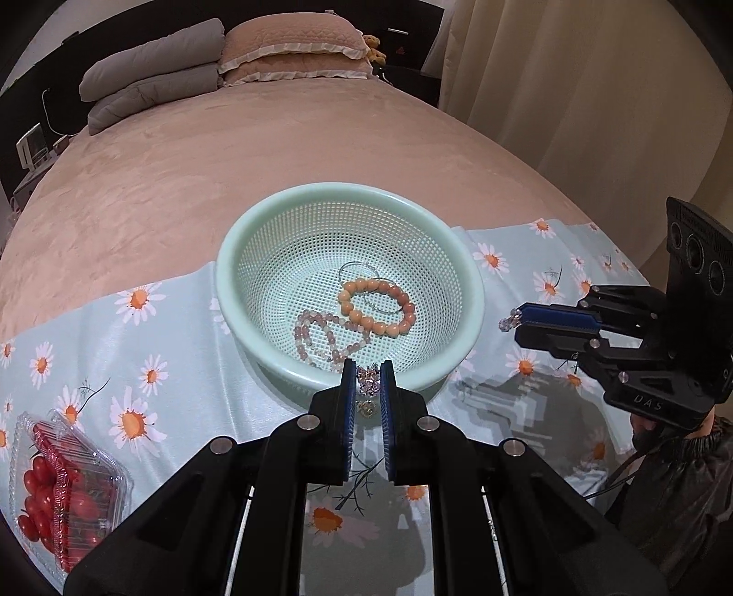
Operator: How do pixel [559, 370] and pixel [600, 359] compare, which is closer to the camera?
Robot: Pixel [600, 359]
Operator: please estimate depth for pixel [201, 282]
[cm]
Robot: Around 24.4 centimetres
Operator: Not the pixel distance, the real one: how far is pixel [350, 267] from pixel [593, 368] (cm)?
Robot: Around 24.6 centimetres
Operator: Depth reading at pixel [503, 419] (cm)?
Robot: Around 22.7 centimetres
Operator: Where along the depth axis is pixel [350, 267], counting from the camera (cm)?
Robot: Around 30.2 centimetres
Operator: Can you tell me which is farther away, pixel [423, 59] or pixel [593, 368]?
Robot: Pixel [423, 59]
